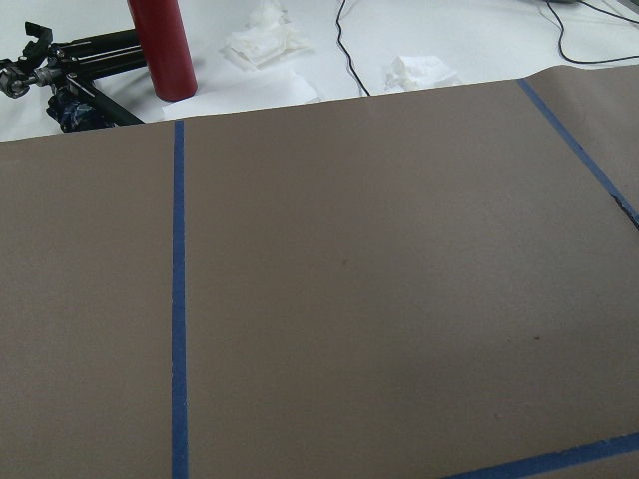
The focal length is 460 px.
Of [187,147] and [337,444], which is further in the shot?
[187,147]

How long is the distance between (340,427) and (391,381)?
48 millimetres

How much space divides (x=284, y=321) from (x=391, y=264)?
10.2 centimetres

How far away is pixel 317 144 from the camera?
0.482 metres

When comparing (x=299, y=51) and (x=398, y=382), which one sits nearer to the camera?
(x=398, y=382)

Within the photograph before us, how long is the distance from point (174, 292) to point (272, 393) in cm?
11.7

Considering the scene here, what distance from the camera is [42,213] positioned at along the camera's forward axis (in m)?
0.424

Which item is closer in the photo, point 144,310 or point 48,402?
point 48,402

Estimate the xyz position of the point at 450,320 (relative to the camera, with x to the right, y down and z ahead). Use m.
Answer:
(0.099, 0.060, 0.353)

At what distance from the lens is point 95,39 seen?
0.646 meters

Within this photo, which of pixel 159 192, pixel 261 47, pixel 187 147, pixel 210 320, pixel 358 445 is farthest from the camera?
pixel 261 47

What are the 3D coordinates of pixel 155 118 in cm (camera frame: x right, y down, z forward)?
(-24.2, -18.2, 68.1)

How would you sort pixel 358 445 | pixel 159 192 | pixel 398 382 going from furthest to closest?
pixel 159 192 > pixel 398 382 > pixel 358 445

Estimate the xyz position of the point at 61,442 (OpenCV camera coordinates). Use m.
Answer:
(-0.167, 0.130, 0.298)

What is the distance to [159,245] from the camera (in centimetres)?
40.0

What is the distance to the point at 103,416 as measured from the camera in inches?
12.17

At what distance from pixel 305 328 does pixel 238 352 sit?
0.052m

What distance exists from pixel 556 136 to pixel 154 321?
43.4cm

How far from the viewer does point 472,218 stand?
0.418 m

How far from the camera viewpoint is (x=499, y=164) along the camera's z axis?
46.2cm

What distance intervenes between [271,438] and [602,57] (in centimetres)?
82.6

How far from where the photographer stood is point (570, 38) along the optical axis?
2.683 feet

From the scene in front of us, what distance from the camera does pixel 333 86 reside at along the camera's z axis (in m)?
0.734
